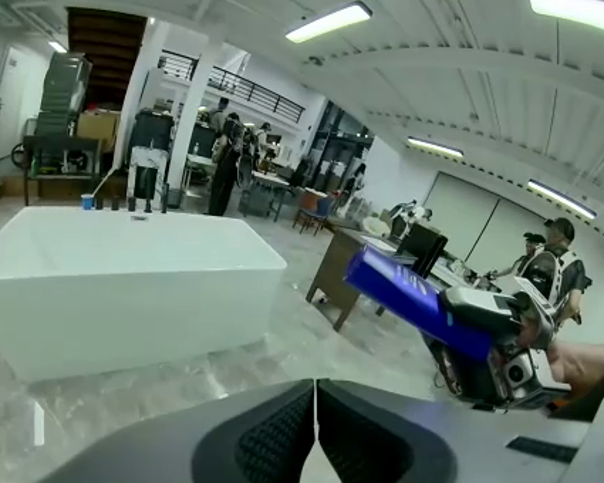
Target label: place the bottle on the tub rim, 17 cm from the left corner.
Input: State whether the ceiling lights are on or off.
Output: They are on.
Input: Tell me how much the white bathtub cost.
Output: Can't tell from the photo.
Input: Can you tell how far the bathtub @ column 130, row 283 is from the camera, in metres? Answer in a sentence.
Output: It's about 0.7 metres away.
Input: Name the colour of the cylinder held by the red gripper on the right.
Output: The cylinder is blue; the gripper isn't red, it's black and white.
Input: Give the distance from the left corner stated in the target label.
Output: 17 cm
